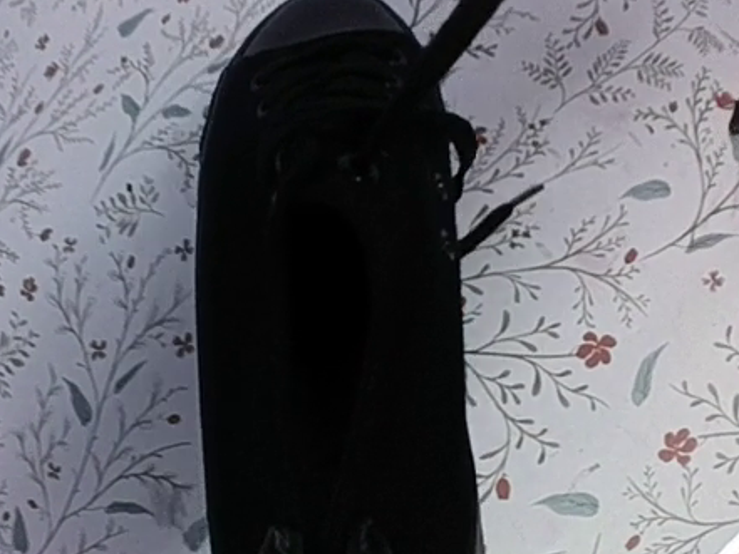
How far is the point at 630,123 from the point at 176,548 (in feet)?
1.100

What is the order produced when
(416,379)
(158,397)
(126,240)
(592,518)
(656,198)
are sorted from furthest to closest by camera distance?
1. (126,240)
2. (158,397)
3. (656,198)
4. (592,518)
5. (416,379)

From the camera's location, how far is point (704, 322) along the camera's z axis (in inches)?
9.61

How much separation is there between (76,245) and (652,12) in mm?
383

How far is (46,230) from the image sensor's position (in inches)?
13.66

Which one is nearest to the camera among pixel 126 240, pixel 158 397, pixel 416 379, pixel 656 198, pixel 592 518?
pixel 416 379

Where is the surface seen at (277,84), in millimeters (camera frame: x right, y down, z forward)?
(-27, -57, 162)

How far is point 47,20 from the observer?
1.300ft

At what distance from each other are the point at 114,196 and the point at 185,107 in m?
0.073

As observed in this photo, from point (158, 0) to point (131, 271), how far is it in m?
0.206

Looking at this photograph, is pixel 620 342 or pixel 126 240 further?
pixel 126 240

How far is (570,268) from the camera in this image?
0.265 m

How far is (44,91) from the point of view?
0.377 metres

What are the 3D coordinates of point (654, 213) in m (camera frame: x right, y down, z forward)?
(0.142, -0.030, 0.260)

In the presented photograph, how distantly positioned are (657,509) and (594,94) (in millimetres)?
211

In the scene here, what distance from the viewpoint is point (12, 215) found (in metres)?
0.359

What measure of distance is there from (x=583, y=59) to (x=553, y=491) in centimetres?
22.2

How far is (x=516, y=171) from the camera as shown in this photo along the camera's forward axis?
0.280 metres

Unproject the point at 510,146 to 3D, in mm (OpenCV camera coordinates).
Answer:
(73, -67, 284)

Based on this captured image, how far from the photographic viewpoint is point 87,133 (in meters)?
0.355

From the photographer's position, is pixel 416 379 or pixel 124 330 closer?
pixel 416 379

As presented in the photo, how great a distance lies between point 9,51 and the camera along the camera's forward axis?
40.2 centimetres

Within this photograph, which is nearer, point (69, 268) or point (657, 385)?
point (657, 385)
